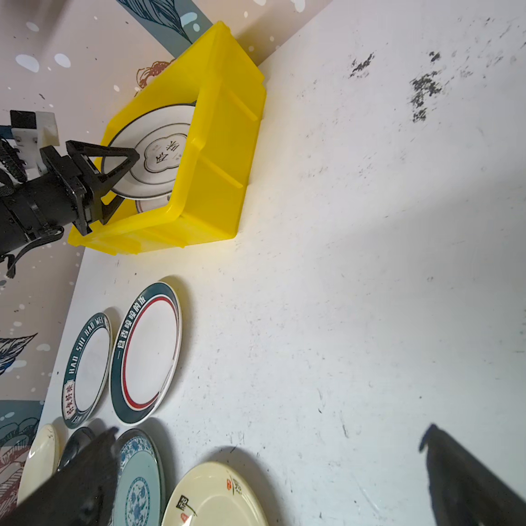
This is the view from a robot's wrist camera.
**Question:** Is the cream plate at (215, 515) farther right than the robot hand? (Y/N)
**Answer:** N.

**Question:** As the camera sees it, how much left or right, up or down, and forward or back does the cream plate at (215, 515) need to travel to get to the lettered plate at (148, 337)? I need it in centimetres.
**Answer:** Left by 12.9 cm, then up by 11.8 cm, then forward by 16.7 cm.

**Question:** As the frame is displayed, does the lettered plate at (148, 337) sit down or up from the yellow plastic bin at (215, 77)?
**Answer:** Down.

**Question:** Quick check: is the yellow plastic bin at (215, 77) left or right of the hand in the frame?
**Answer:** Left.

